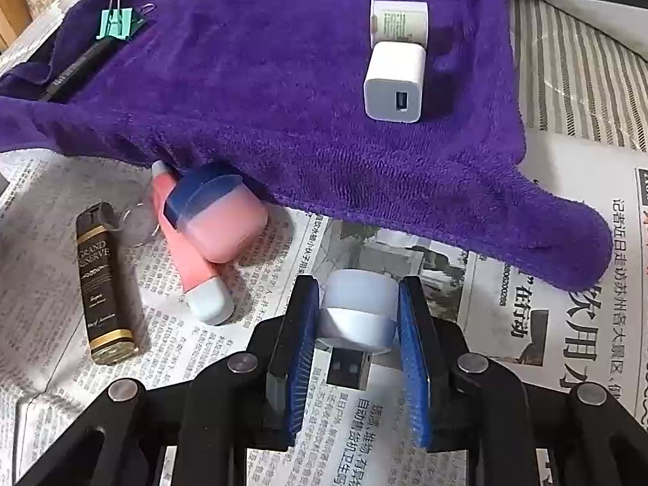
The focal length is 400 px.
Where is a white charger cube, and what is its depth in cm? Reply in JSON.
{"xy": [393, 82], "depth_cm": 16.9}
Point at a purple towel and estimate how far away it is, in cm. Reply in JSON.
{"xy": [274, 72], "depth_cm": 21.4}
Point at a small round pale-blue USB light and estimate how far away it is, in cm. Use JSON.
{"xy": [355, 313], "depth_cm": 10.3}
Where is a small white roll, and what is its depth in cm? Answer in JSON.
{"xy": [398, 21], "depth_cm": 19.6}
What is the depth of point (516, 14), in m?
0.247
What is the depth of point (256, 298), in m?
0.149
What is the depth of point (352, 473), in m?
0.108
